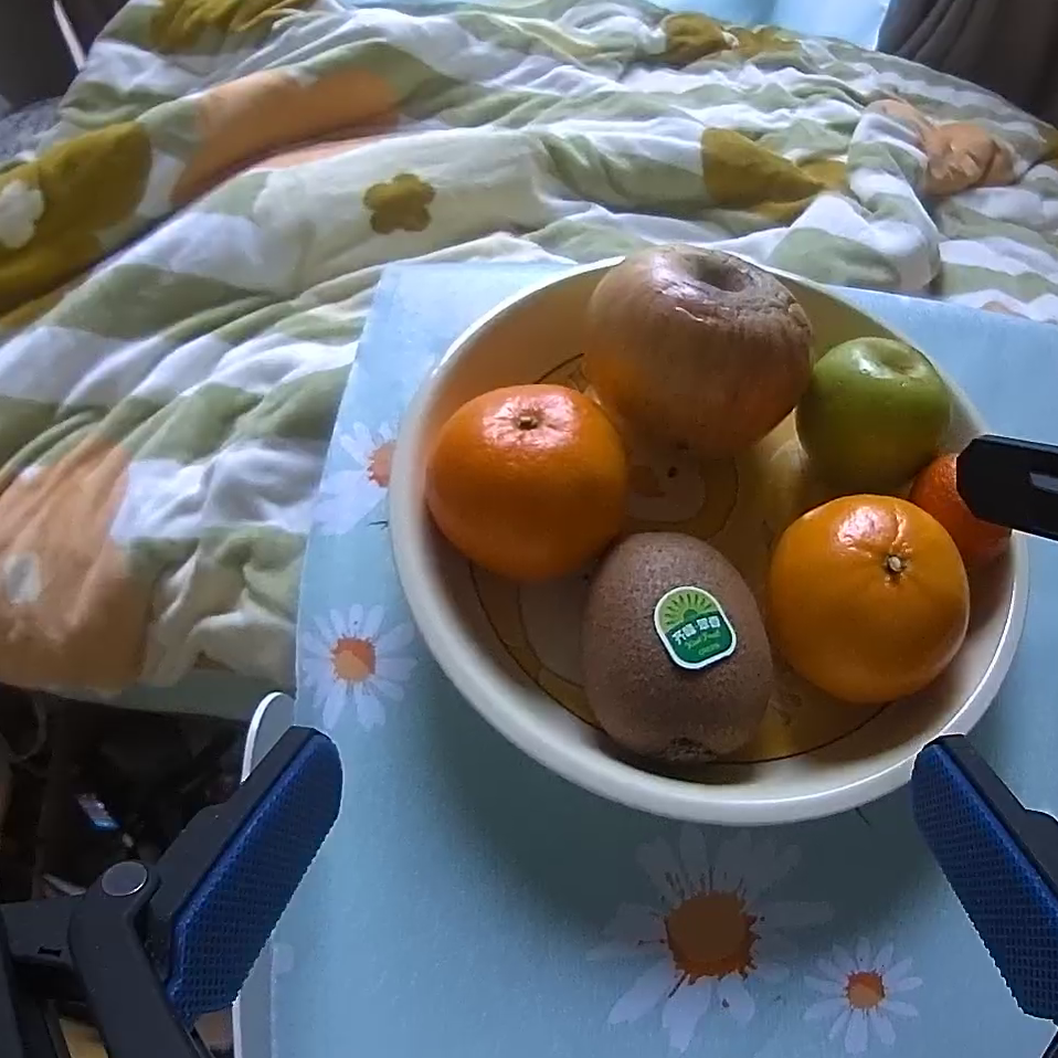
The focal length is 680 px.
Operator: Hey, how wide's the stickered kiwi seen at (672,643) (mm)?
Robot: 47 mm
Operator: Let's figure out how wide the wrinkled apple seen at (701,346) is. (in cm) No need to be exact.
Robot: 7 cm
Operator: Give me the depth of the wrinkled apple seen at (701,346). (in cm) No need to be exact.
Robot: 18 cm
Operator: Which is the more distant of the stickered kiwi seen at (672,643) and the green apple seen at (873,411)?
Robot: the green apple
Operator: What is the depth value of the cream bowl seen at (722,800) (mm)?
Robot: 149 mm
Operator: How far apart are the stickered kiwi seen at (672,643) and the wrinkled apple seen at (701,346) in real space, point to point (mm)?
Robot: 80 mm
